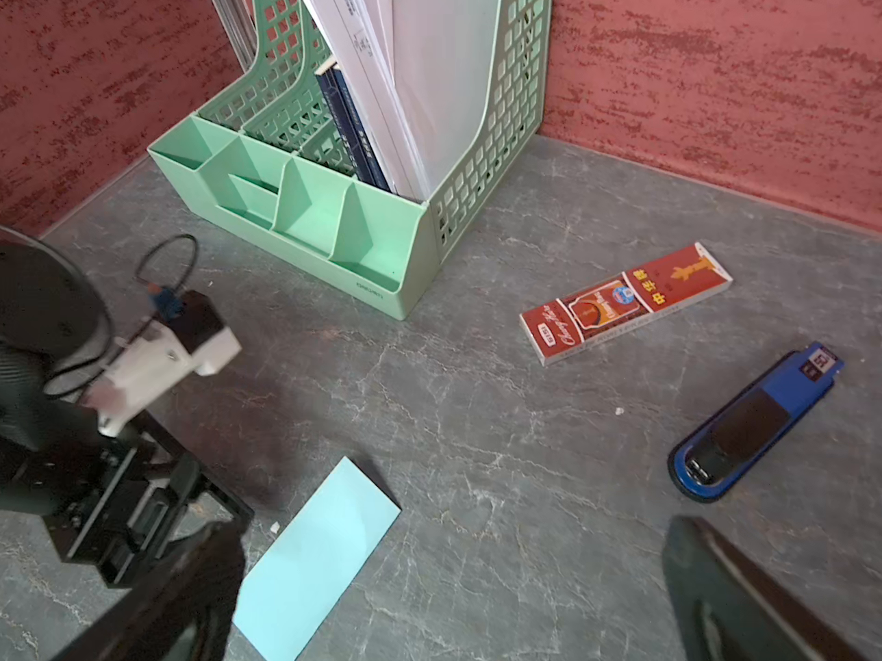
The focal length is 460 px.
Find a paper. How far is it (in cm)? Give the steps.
Pixel: (318, 564)
Edge pixels: (280, 534), (350, 583)
Apparent size = sqrt((350 - 280)^2 + (583 - 534)^2) = 85 px
True size ≈ 6.3 cm
Distance from the camera = focal length * true size / apparent size = 460 * 6.3 / 85 = 34.1 cm
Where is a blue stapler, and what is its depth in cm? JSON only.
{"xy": [757, 424], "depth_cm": 31.1}
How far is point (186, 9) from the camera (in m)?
0.71
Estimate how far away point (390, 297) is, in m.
0.43
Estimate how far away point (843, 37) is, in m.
0.39
